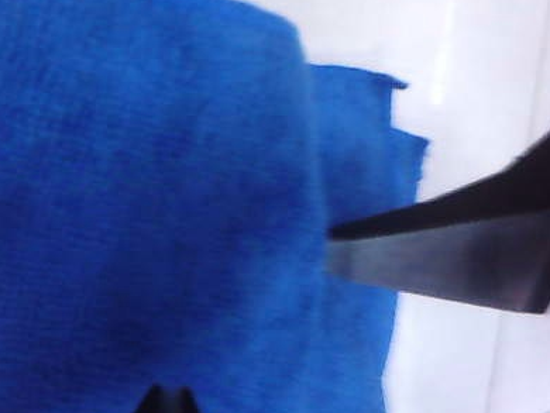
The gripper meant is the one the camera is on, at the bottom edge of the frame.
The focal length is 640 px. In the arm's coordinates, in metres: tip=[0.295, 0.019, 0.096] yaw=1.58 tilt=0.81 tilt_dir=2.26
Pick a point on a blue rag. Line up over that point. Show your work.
Blue rag: at (65, 167)
Where the gripper would land: (40, 315)
Error right in the image ~ 0.005 m
Error up in the image ~ 0.030 m
Image right, in the arm's axes = (cos(yaw), sin(yaw)) = (cos(1.58), sin(1.58)) = (-0.009, 1.000)
Image up, in the arm's axes = (-sin(yaw), cos(yaw)) = (-1.000, -0.009)
Move = error right * image right + error up * image up = 0.005 * (-0.009, 1.000) + 0.030 * (-1.000, -0.009) = (-0.030, 0.005) m
New position = tip + move = (0.295, 0.019) + (-0.030, 0.005) = (0.265, 0.024) m
Distance to move = sqrt((-0.030)**2 + 0.005**2) = 0.030 m
Lined up before the move (within 0.02 m)? 0.030 >= 0.02, so no
